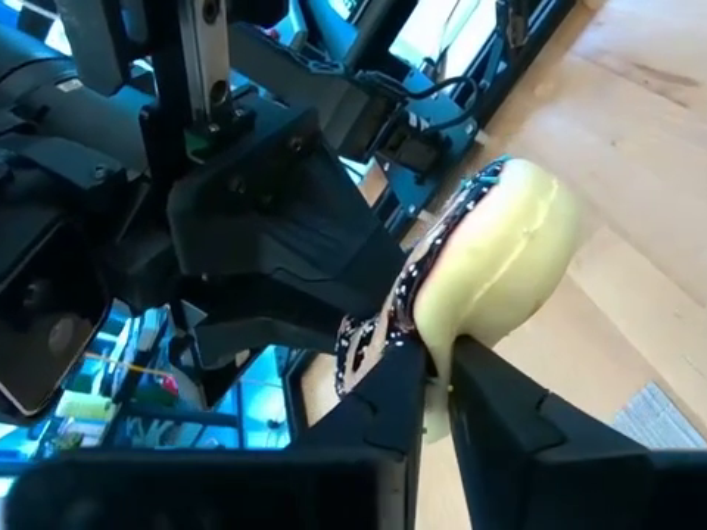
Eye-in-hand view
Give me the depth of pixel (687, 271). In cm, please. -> 28.8 centimetres.
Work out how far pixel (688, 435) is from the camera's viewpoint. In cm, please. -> 25.7 centimetres.
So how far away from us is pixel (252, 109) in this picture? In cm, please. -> 14.2 centimetres.
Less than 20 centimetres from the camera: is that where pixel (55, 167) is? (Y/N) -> Y.
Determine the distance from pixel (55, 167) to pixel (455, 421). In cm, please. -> 12.4 centimetres.
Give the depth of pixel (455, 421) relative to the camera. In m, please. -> 0.085 metres.
